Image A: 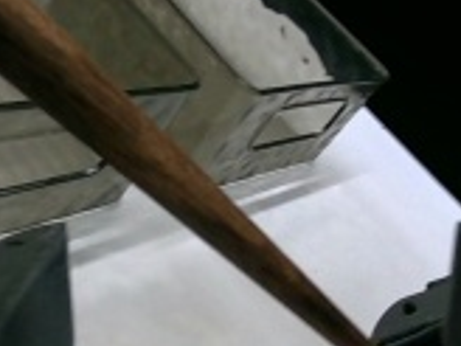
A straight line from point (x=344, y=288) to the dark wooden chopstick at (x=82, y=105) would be 30.9 cm long.
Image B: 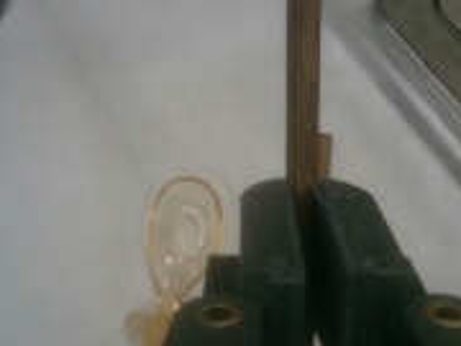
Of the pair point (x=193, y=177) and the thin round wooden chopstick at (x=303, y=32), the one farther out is point (x=193, y=177).
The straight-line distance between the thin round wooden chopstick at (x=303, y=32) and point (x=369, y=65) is 17.2 cm.
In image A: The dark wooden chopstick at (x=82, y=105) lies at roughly 5.7 cm from the camera.
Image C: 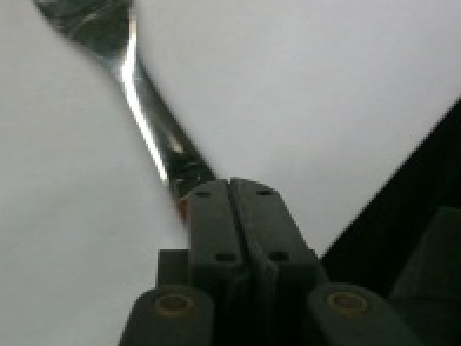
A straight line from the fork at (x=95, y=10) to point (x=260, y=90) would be 4.8 cm long.
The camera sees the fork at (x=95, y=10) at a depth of 13.1 cm.
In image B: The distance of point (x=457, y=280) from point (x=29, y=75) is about 19.8 cm.
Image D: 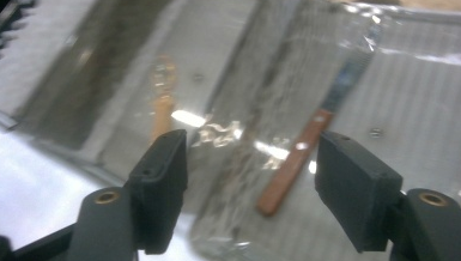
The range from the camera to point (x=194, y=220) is 23.3 cm.
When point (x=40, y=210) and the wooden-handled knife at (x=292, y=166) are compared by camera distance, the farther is point (x=40, y=210).
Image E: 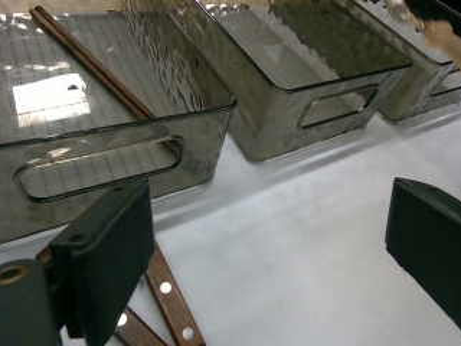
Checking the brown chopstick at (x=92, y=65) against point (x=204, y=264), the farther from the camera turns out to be the brown chopstick at (x=92, y=65).
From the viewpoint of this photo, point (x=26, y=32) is 31.0 cm away.
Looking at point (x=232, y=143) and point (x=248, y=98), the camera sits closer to point (x=248, y=98).
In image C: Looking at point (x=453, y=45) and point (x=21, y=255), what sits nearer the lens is point (x=21, y=255).
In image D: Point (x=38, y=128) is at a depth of 25.7 cm.
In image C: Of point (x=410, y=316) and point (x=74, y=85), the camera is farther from point (x=410, y=316).
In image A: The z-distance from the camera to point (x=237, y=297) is 29.5 cm.
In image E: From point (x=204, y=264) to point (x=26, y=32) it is 28.6 cm.
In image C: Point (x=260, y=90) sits 13.8 cm from the camera.
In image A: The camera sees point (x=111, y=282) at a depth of 25.9 cm.
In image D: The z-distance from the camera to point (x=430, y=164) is 19.3 cm.
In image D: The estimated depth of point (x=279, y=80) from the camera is 25.5 cm.
